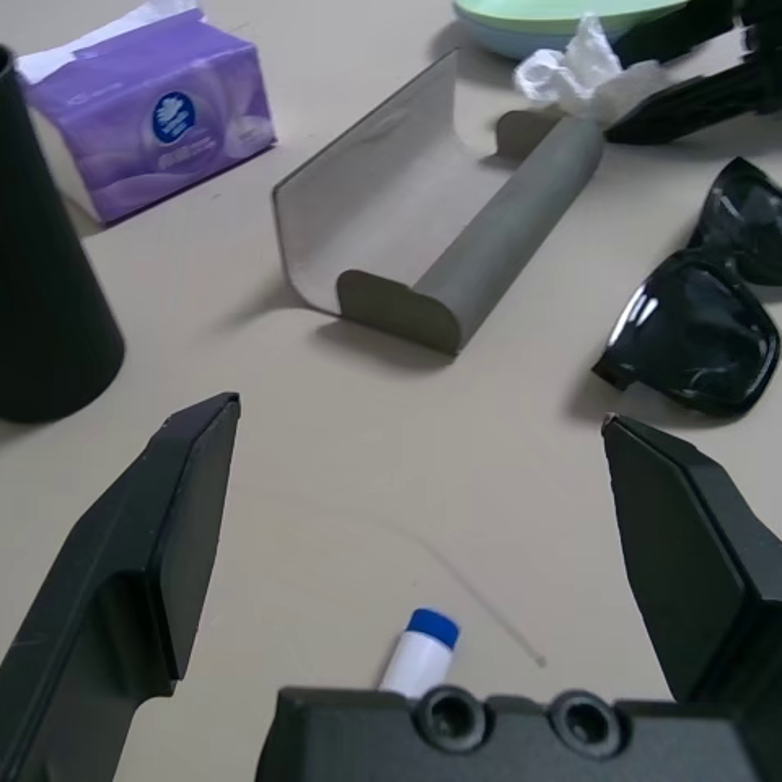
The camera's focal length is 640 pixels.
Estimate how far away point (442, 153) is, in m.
0.357
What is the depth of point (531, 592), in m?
0.184
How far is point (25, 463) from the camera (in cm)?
24.1
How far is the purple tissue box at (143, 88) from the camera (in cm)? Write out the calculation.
Actual span ≈ 8.7 cm
Edges: (120, 35), (186, 186)
Span in the image = √((186 − 120)² + (186 − 35)²) = 165 px
Depth = focal length × actual span / span in the image = 640 × 8.7 / 165 = 33.7 cm
